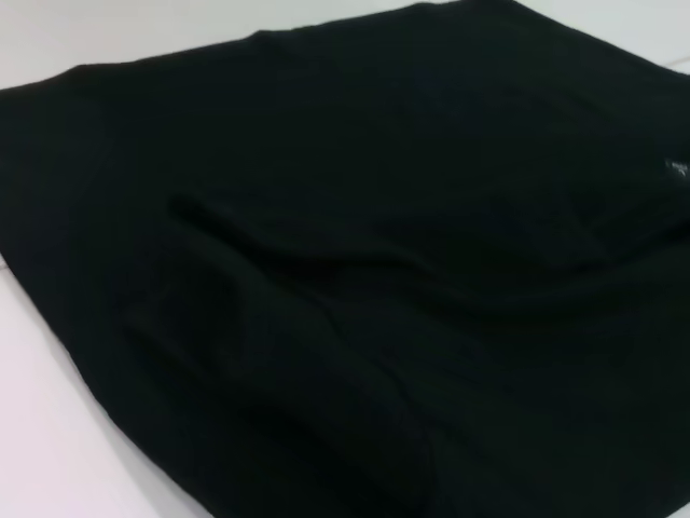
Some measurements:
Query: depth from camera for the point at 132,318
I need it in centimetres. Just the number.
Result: 27.0
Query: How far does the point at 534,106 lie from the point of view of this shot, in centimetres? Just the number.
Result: 46.8
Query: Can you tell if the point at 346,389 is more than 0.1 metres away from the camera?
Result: Yep.
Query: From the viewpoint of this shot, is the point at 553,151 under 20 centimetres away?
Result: Nope.
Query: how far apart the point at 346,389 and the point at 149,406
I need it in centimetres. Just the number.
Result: 7.2
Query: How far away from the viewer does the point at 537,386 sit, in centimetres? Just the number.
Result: 26.8
